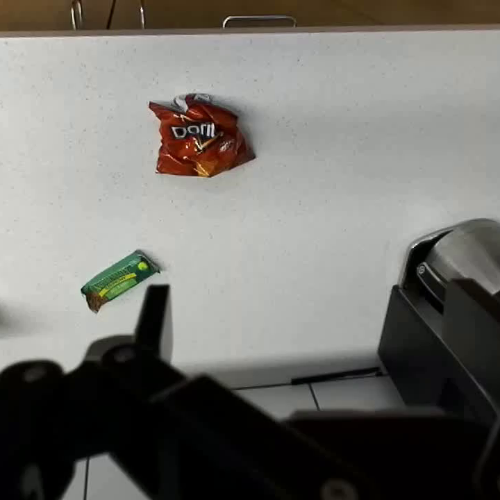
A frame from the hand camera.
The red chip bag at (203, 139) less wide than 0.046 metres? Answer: no
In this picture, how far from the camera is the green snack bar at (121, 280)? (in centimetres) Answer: around 75.6 centimetres
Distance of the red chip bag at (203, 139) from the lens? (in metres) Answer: around 0.618 metres
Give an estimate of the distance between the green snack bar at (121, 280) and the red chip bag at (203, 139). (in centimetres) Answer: around 25.9 centimetres
